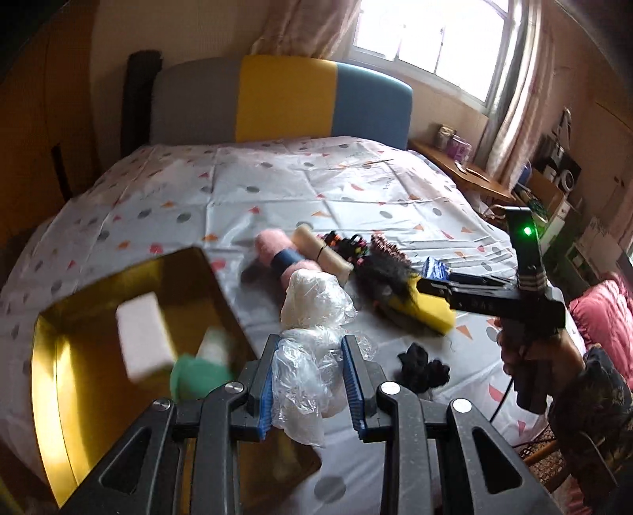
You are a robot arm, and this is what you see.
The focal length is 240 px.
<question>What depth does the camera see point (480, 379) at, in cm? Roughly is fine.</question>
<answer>26 centimetres.</answer>
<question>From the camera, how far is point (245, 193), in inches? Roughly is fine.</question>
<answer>Estimated at 19 inches.</answer>
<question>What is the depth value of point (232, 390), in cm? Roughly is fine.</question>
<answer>It's about 7 centimetres away.</answer>
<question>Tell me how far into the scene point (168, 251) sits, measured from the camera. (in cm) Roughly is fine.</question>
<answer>It's roughly 33 centimetres from the lens.</answer>
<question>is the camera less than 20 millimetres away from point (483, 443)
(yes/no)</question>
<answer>No</answer>
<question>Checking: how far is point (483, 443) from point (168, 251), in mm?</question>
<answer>It comes to 401 millimetres.</answer>
